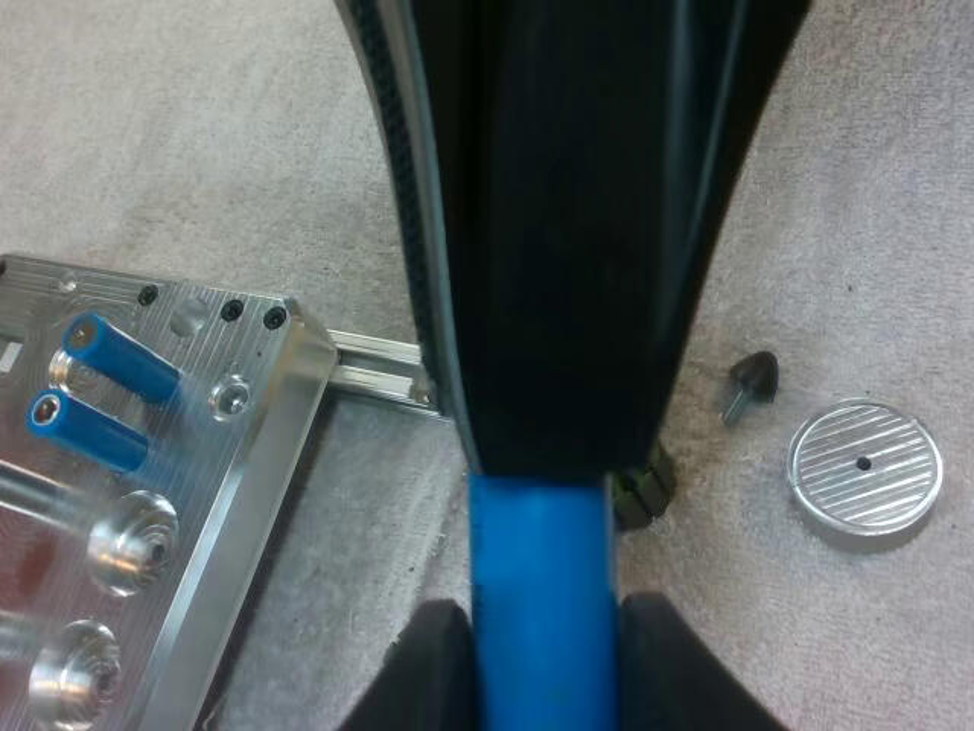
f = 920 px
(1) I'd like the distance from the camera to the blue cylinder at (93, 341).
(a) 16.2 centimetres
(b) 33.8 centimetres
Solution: (b) 33.8 centimetres
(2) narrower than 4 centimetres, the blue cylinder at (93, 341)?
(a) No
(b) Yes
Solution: (b) Yes
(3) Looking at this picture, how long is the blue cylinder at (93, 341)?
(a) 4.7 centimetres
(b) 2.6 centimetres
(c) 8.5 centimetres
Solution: (a) 4.7 centimetres
